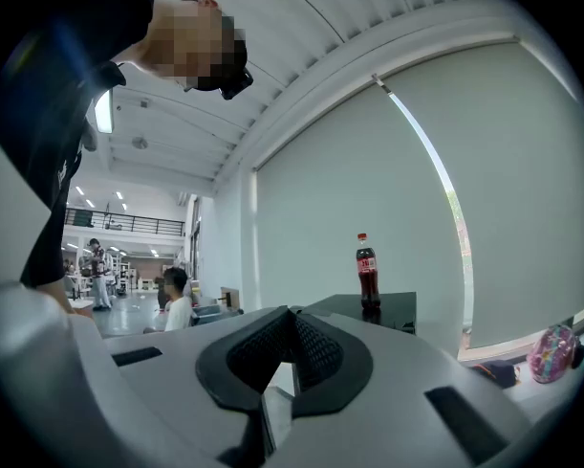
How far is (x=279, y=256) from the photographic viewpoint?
53.56 inches

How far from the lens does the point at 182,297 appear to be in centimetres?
106.9

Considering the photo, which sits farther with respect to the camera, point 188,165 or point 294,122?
point 188,165

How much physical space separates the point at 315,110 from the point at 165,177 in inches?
98.64

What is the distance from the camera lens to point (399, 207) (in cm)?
70.9

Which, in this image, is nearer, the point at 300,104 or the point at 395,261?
the point at 395,261

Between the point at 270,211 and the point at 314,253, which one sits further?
the point at 270,211

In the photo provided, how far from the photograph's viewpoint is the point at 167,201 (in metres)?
4.876

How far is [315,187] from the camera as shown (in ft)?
3.746

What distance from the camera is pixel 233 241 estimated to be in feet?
5.452

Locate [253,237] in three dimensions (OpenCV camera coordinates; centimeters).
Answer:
(-44.9, 4.5, 165.8)

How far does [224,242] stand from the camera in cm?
188.5

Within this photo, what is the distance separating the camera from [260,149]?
160.0 centimetres

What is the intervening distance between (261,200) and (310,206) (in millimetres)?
757

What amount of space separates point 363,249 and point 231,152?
2.207m

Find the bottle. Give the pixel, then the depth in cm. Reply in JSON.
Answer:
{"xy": [366, 266], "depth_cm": 40.5}

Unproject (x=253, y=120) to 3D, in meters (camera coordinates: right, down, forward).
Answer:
(-0.457, -1.369, 1.439)

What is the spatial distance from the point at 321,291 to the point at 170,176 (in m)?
2.865
